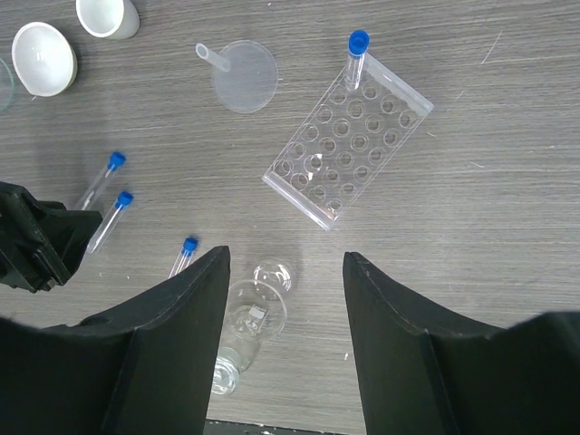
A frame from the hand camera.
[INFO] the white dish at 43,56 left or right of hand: left
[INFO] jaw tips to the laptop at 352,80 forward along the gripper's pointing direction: not found
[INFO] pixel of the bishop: bishop not visible
